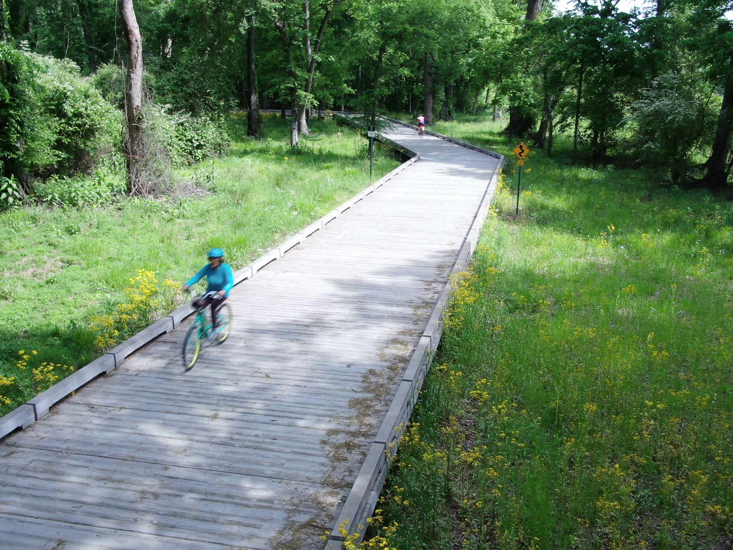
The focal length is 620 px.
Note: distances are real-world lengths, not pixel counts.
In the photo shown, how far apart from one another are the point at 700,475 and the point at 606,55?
22.5 meters

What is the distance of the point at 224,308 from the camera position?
32.2 feet

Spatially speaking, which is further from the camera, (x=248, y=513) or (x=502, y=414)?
(x=502, y=414)

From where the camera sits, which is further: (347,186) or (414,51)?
(414,51)

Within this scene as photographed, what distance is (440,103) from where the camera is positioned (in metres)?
51.8

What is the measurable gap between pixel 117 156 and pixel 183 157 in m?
4.95

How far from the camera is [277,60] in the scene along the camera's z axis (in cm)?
3339

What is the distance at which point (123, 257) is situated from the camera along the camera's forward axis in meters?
13.4

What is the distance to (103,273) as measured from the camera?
12279mm

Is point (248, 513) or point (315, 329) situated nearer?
point (248, 513)

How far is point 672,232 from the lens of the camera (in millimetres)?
16163

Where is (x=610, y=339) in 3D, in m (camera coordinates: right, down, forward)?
(3.61, 0.95, 9.04)

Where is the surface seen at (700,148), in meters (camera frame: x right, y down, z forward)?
(12.66, -4.79, 23.10)

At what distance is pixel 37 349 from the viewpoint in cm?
927

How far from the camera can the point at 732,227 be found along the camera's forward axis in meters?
16.5

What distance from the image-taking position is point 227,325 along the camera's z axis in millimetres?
8725

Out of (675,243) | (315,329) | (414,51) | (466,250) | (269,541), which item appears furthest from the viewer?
(414,51)

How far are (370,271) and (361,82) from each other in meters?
30.2

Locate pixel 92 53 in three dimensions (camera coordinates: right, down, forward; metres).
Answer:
(-18.22, -14.70, 42.21)

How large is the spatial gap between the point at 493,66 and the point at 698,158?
1085cm

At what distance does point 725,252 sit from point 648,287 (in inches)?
156

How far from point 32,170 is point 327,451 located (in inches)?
648

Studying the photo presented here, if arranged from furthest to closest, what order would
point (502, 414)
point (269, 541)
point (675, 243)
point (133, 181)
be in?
point (133, 181), point (675, 243), point (502, 414), point (269, 541)
